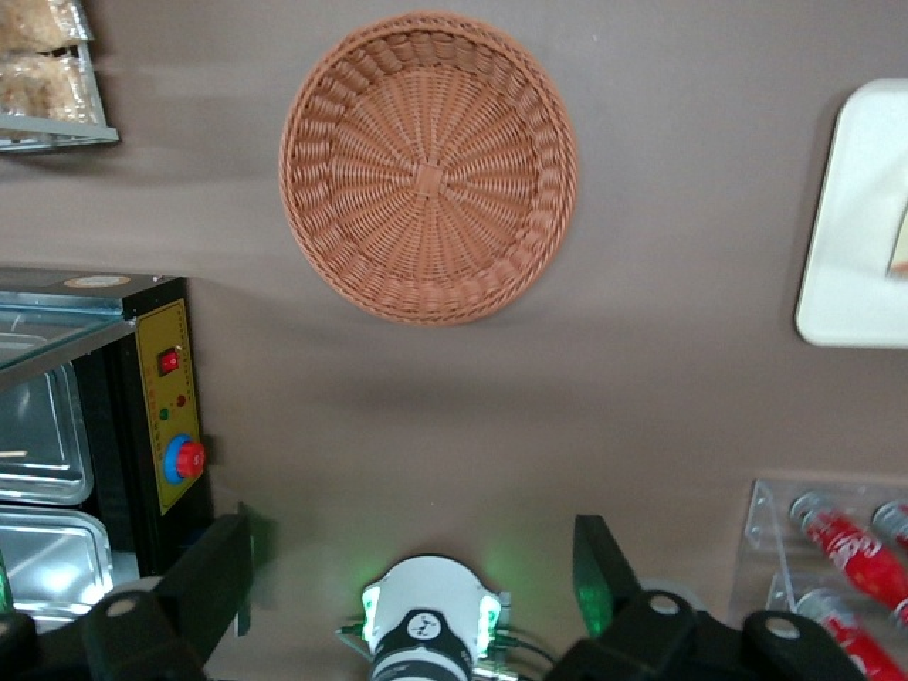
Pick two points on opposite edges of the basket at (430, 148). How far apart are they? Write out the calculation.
True span ≈ 29.0 cm
Edge pixels: (280, 168), (576, 168)
Apparent span = 576 - 280 = 296 px
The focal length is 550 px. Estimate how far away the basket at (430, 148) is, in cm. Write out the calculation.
Depth = focal length · true span / apparent span = 550 · 29.0 / 296 = 53.9 cm
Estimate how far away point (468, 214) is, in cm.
58.6
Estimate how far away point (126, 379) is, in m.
0.542
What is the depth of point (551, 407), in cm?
66.2
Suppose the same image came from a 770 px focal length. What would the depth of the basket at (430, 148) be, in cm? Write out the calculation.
Depth = focal length · true span / apparent span = 770 · 29.0 / 296 = 75.4 cm
